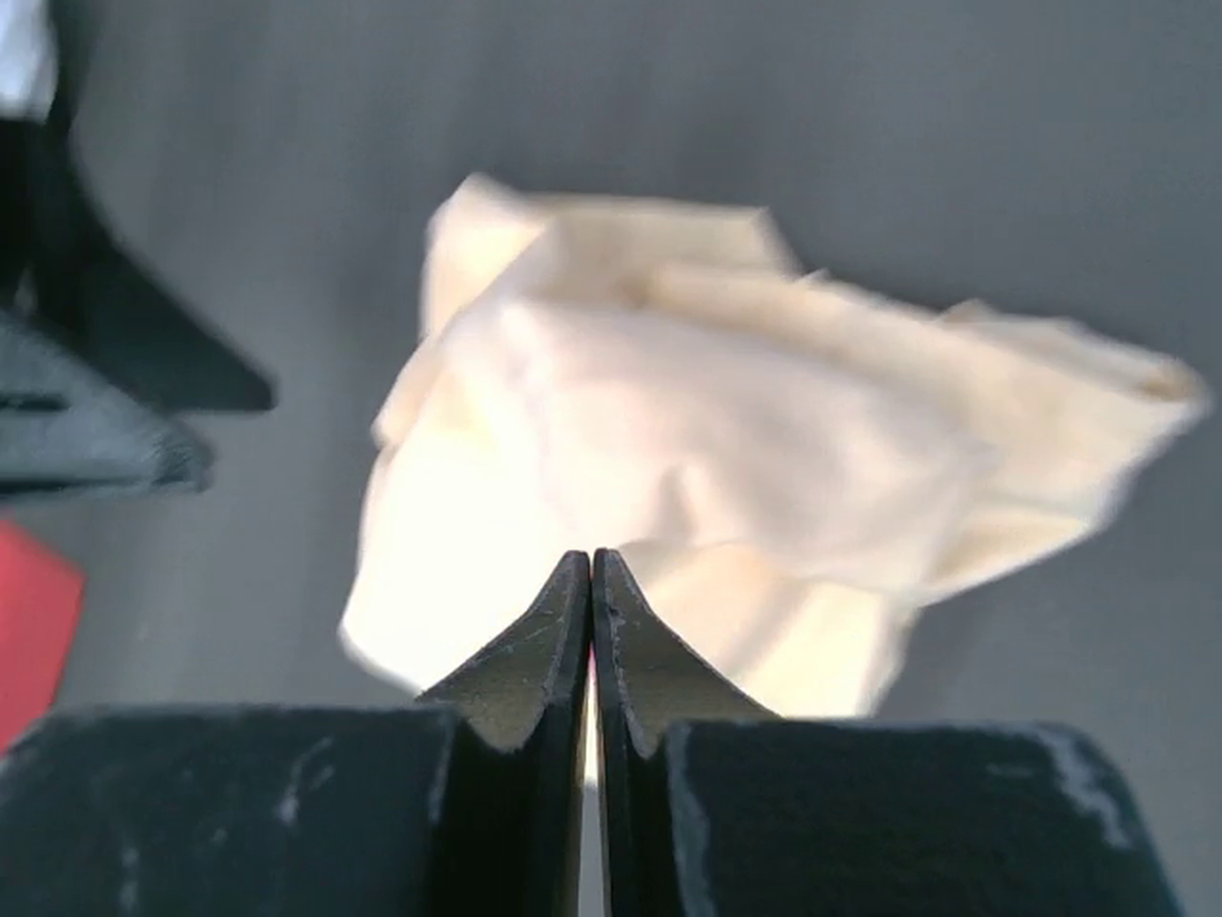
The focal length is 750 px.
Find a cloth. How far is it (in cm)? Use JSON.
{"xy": [808, 457], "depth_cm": 24.5}
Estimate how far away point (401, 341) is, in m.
0.361
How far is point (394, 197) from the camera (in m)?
0.360
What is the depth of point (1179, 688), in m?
0.264
